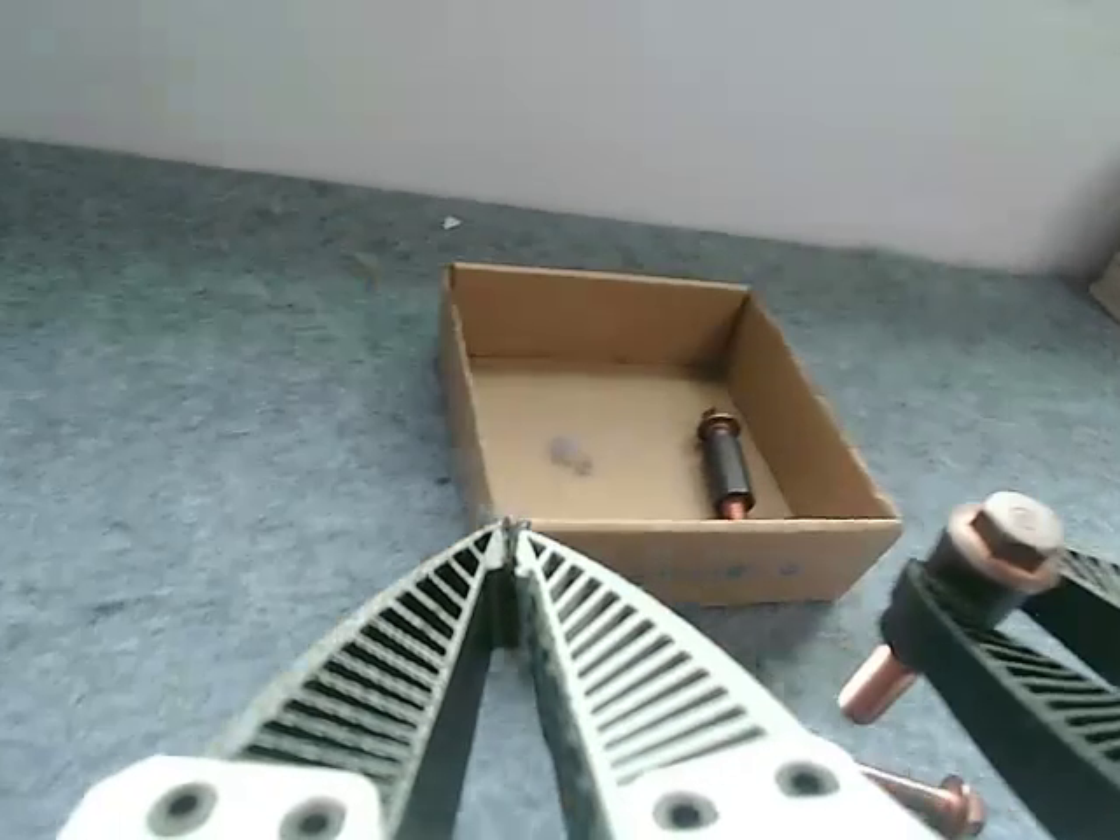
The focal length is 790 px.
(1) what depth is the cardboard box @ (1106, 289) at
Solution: That's 59.5 cm.
